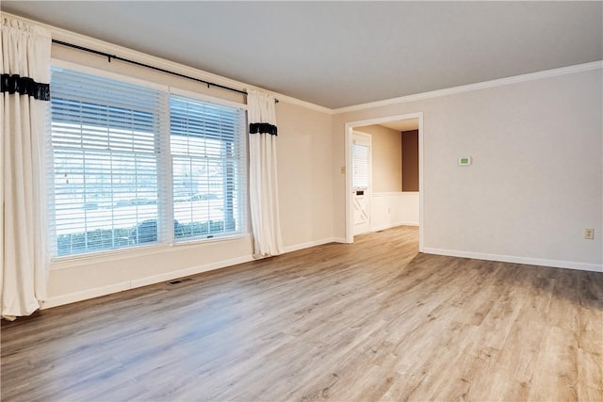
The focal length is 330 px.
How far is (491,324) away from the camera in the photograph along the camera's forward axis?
2537mm

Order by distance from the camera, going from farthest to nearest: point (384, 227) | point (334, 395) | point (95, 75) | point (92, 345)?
point (384, 227)
point (95, 75)
point (92, 345)
point (334, 395)

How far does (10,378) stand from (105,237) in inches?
66.1

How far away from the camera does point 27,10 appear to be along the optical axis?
2.68m

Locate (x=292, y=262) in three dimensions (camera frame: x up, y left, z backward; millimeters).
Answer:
(-876, 128, -4715)

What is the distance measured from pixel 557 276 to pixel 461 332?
2284 millimetres

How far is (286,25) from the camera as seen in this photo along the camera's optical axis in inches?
116

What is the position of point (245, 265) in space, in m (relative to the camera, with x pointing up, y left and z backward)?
(-0.89, 0.77, -4.52)

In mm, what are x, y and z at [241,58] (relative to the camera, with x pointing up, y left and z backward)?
(1596, 671, -3697)

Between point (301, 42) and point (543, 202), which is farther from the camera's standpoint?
point (543, 202)

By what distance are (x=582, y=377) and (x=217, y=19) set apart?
140 inches

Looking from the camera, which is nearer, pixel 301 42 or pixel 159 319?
pixel 159 319

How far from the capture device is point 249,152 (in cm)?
469

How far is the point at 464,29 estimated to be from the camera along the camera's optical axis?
3018 millimetres

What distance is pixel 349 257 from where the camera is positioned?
498cm

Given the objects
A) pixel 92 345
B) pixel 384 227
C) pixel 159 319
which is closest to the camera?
pixel 92 345

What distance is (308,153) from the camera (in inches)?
228

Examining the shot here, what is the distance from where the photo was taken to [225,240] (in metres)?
4.47

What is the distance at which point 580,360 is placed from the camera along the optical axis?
78.5 inches

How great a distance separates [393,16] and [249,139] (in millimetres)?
2521

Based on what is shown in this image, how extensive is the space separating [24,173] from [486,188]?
5.30 m

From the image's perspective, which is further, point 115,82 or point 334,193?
point 334,193

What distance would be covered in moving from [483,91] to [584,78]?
1.08 m
